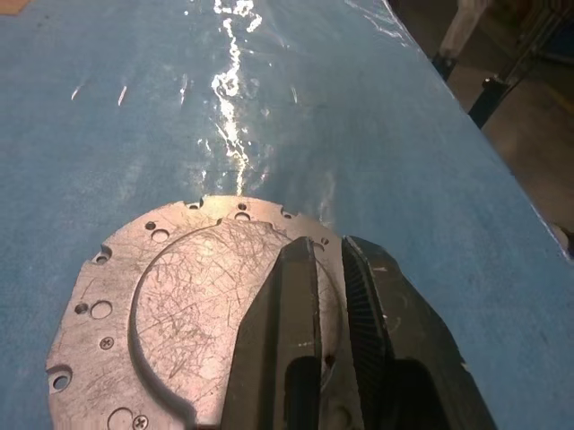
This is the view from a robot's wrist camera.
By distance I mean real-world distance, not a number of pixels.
distance from the point at (364, 215) to the point at (191, 352)?
=> 5.2 inches
Is the point at (77, 238) nearer than 3 inches to the camera or not?
=> nope
Depth estimate for the lid at (179, 313), please.
=> 3.8 inches
Which sits in front relative to the camera, the point at (191, 352) or the point at (450, 213)?
=> the point at (191, 352)
For the log: distance between the lid at (179, 313) and the point at (450, 213)?
=> 6.9 inches
